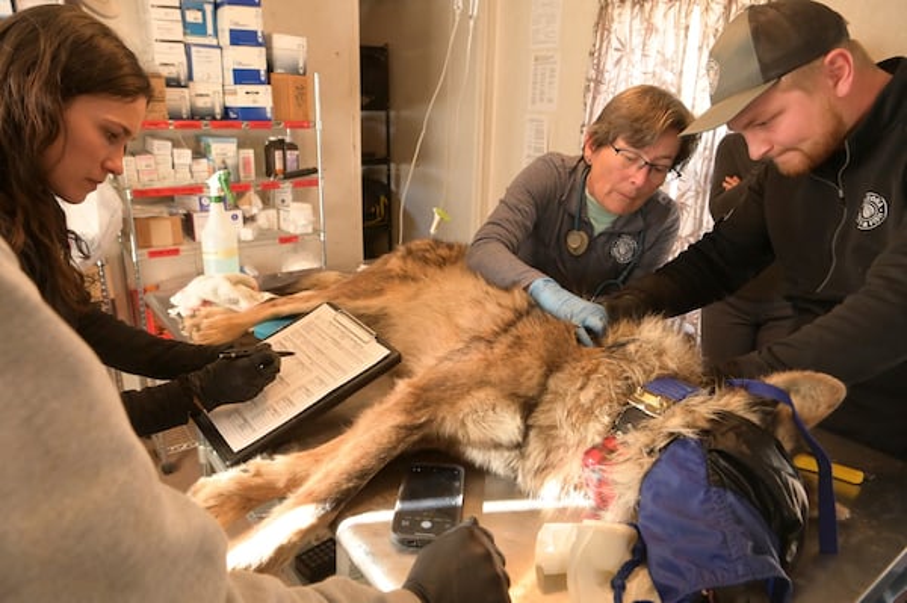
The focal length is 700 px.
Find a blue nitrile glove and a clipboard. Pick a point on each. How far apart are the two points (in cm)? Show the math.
Blue nitrile glove: pixel (570, 309), depth ~ 123.8 cm
Clipboard: pixel (300, 383), depth ~ 115.8 cm
Gap across the image ~ 47.4 cm
Depth gap = 123.8 - 115.8 = 8.0 cm
Straight-line distance = sqrt(gap across the image**2 + depth gap**2) = sqrt(47.4**2 + 8.0**2) = 48.1 cm
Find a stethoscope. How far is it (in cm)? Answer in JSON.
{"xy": [582, 244], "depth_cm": 149.9}
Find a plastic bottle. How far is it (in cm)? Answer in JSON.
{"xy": [219, 231], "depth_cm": 173.2}
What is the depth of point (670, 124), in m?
1.321
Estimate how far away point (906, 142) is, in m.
1.129
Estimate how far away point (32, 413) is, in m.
0.492
